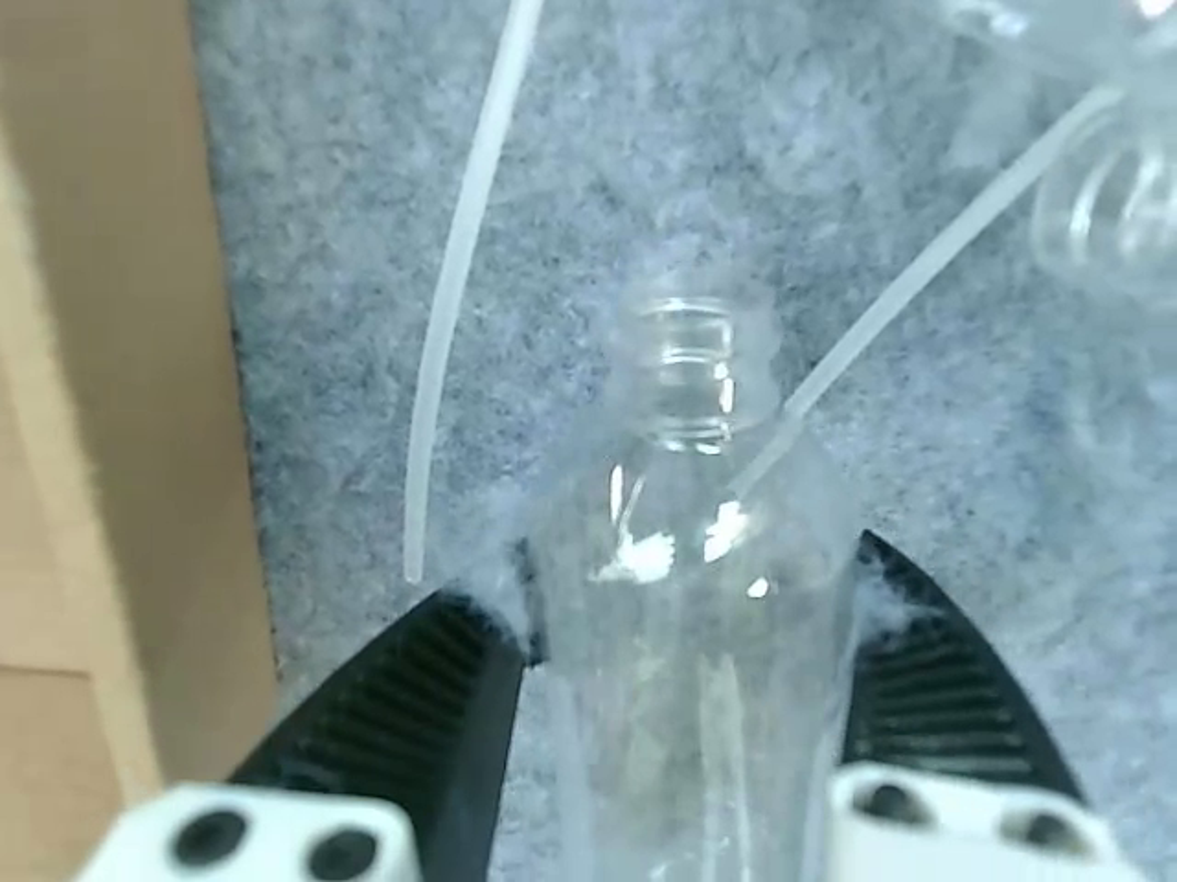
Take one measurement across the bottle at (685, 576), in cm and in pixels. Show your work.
Actual size ≈ 4.5 cm
Endpoints: (536, 576), (848, 576)
Size in the image = 848 - 536 = 312 px
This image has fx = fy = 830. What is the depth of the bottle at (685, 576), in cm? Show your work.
Distance = focal length × actual size / size in the image = 830 × 4.5 / 312 = 12.0 cm
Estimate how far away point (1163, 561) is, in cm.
13.4
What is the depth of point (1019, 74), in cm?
9.8
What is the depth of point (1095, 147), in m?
0.102
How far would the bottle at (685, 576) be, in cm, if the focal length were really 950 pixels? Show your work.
Distance = focal length × actual size / size in the image = 950 × 4.5 / 312 = 13.7 cm
